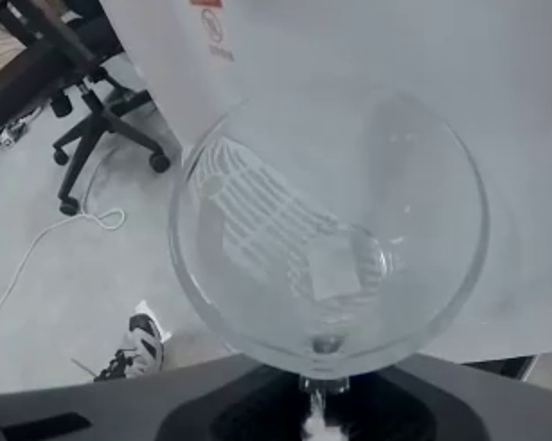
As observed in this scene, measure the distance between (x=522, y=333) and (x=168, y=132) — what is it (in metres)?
1.144

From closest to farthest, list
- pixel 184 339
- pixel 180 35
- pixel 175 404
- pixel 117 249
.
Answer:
pixel 175 404 → pixel 180 35 → pixel 184 339 → pixel 117 249

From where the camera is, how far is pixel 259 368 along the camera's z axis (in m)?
0.083

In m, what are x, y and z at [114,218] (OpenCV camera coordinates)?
(-0.544, -0.001, 0.886)

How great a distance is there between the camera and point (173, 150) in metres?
0.967

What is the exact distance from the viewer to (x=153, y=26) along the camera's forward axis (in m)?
0.151

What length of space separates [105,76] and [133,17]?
0.927 metres

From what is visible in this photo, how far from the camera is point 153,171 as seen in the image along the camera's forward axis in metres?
0.937

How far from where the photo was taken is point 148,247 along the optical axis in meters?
0.800

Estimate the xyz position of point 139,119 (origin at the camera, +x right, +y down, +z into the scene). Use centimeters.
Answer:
(-59.9, -41.8, 111.0)

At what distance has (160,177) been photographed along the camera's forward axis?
36.11 inches

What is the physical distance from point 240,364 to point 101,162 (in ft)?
3.970

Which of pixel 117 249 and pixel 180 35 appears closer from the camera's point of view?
pixel 180 35

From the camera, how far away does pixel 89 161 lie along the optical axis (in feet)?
3.485

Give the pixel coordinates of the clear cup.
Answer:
(328, 231)

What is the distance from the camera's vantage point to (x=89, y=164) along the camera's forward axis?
1.052 meters

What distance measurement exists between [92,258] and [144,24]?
89.0cm

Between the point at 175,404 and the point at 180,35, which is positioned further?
the point at 180,35
